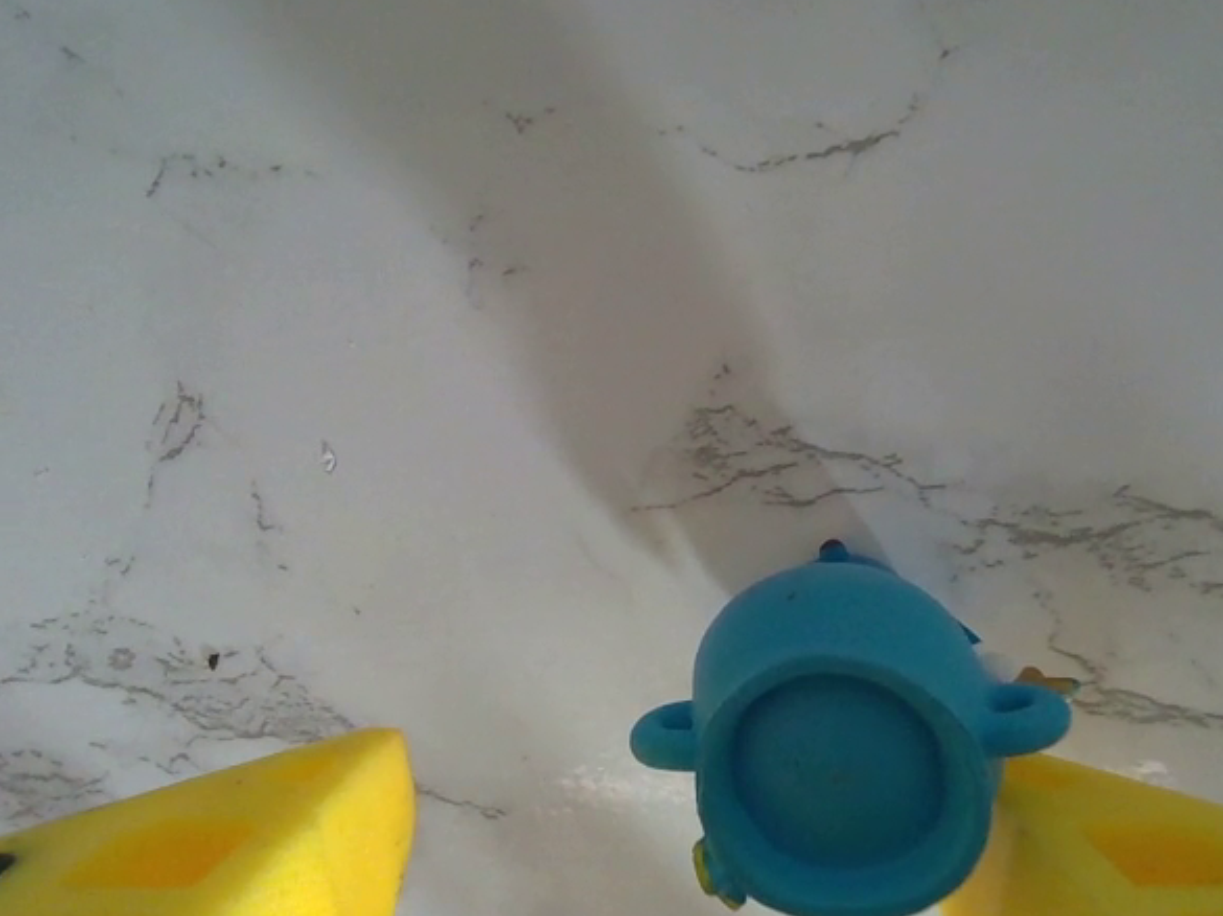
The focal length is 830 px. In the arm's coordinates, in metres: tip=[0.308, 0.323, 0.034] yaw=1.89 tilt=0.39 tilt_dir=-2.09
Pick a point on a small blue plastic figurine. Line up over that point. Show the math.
Small blue plastic figurine: pixel (845, 733)
Spot straight below the gripper: (709, 699)
Gap right in the picture ≈ 0.021 m
Gap up in the picture ≈ 0.017 m (measured parallel to the ground, though from here the point appears below the landing spot)
Picture right, in the arm's axes = (cos(yaw), sin(yaw)) = (cos(1.89), sin(1.89)) = (-0.314, 0.949)
Picture up, in the arm's axes = (-sin(yaw), cos(yaw)) = (-0.949, -0.314)
Move = gap right × picture right + gap up × picture up = 0.021 × (-0.314, 0.949) + 0.017 × (-0.949, -0.314) = (-0.023, 0.015) m
Target = tip + move = (0.308, 0.323) + (-0.023, 0.015) = (0.285, 0.338) m
Distance to move = √((-0.023)² + 0.015²) = 0.027 m
Already lined up (within 0.02 m)? 0.027 ≥ 0.02, so no
